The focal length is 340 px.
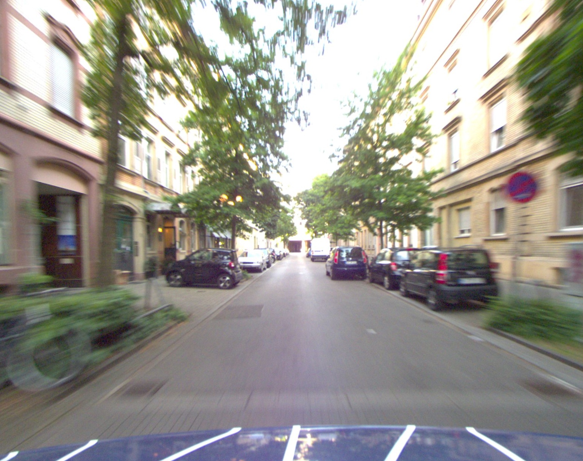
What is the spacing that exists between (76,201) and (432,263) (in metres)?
11.5

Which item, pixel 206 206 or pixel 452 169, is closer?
pixel 206 206

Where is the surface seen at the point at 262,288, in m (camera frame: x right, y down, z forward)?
(-1.20, 2.44, 13.88)

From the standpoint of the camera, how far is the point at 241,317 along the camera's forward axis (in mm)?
8190

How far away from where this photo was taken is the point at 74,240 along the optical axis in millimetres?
11738

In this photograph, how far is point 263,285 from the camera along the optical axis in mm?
15231

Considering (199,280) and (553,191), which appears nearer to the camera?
(553,191)

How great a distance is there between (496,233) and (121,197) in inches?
601

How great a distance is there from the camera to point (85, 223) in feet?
38.6

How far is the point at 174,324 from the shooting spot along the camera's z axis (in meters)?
7.03

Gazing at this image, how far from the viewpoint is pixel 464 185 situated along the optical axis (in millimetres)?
16088

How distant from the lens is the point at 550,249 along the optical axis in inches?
411

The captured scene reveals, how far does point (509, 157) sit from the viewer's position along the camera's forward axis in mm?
12837

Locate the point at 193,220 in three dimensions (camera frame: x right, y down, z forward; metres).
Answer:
(-6.26, -0.60, 22.03)

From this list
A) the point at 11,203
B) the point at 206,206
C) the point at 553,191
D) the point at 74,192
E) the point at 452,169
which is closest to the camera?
the point at 11,203

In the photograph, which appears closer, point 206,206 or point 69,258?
point 69,258

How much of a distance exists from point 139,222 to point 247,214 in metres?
4.66

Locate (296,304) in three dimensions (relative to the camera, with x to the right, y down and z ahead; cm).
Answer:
(16, 218, 967)

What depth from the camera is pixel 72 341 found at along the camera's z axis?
3699 millimetres

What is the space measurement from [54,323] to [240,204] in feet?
40.4

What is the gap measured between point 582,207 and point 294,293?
906 cm

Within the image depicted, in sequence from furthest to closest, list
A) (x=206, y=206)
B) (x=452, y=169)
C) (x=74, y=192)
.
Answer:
(x=452, y=169), (x=206, y=206), (x=74, y=192)

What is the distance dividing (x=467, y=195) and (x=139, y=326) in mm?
15323
